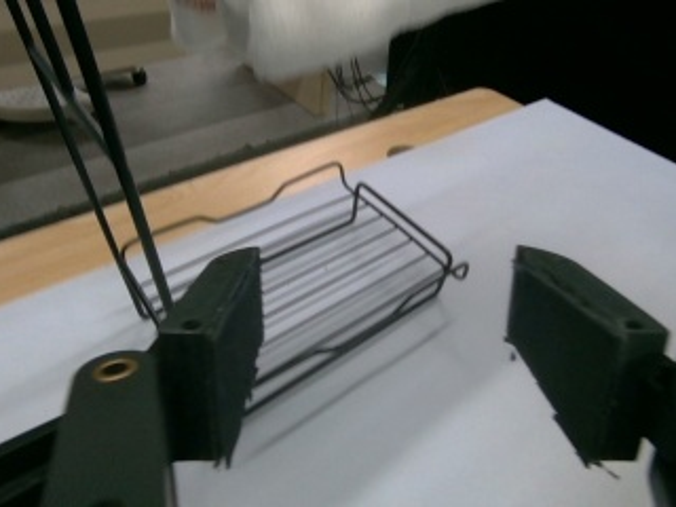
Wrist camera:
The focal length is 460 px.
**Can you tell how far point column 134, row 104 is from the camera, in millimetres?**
about 1761 millimetres

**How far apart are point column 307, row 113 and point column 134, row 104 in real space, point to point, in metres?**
about 0.667 metres

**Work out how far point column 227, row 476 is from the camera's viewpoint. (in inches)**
about 10.1 inches

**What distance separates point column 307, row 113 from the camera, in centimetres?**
about 181.8 centimetres

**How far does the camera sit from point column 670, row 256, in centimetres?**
about 42.4 centimetres

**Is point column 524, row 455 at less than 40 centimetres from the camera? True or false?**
true

